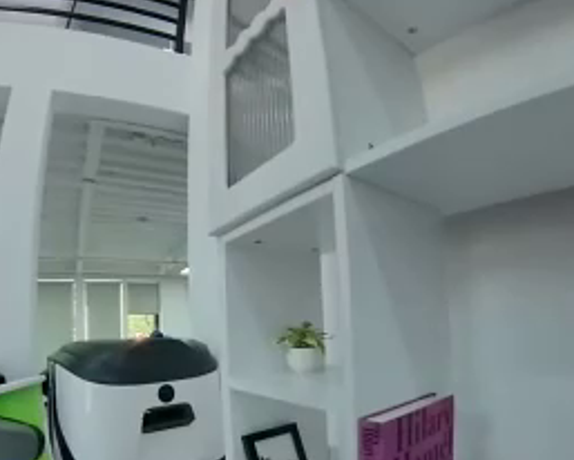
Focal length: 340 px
If you measured from the camera, would the point at (304, 304) or the point at (438, 340) be closer?
The point at (438, 340) is nearer the lens.
Who's farther from the camera here, the point at (101, 186) or the point at (266, 219)?
Probably the point at (101, 186).
I'd like the distance from the camera to the point at (27, 217).
Depth: 133.2 cm.
From this vantage point, how far off is the point at (244, 173)?
Somewhere near 51.7 cm.
what is distance of the point at (465, 39) to the camera
Depth: 52.0 cm.
In the actual world, the point at (438, 340) is how far from the point at (465, 39)?
The distance is about 48.7 cm.
Work out how far the point at (101, 186) is from the point at (27, 217).
Around 169.0 cm.
